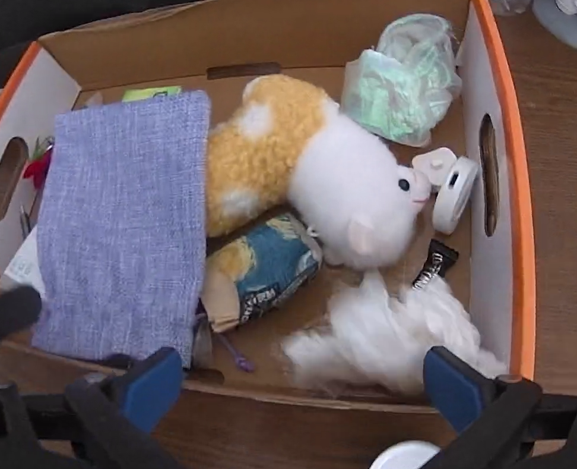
Input: How far does the camera sit from the point at [465, 256]?
Output: about 22.3 cm
Input: If I drew a straight line from the point at [80, 6] to the point at [434, 213], how long would it be?
Output: about 28.9 cm
Input: hey which is further back, the point at [80, 6] or the point at [434, 213]
Output: the point at [80, 6]
Input: In this picture, how far from the camera is the point at [9, 312]?
Output: about 15.4 cm
